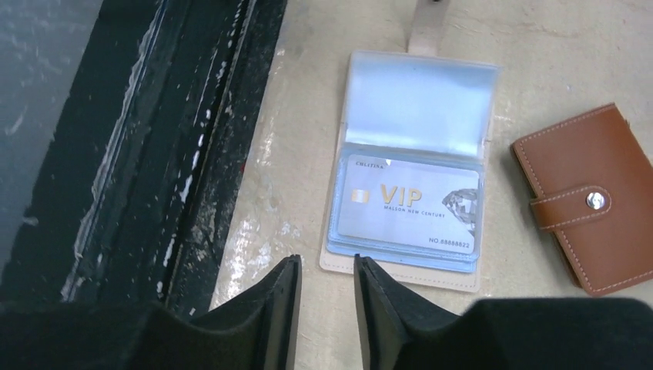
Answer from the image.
Q: Can you tell how far the spot at pixel x=205, y=49 is from the camera? Use mm. Just the number.
A: 254
Q: Can you tell how far the spot at pixel x=293, y=213 is from the camera? Use mm. Just the number.
A: 232
Q: Can you tell how far the spot at pixel x=333, y=90 is from the camera? Use mm. Just the number.
A: 245
Q: Can you tell how far the spot at pixel x=103, y=42 is from the camera? Use mm. Just the number.
A: 255
Q: Can you tell how far the spot at pixel x=486, y=268 is from the camera? Use mm. Just the number.
A: 219
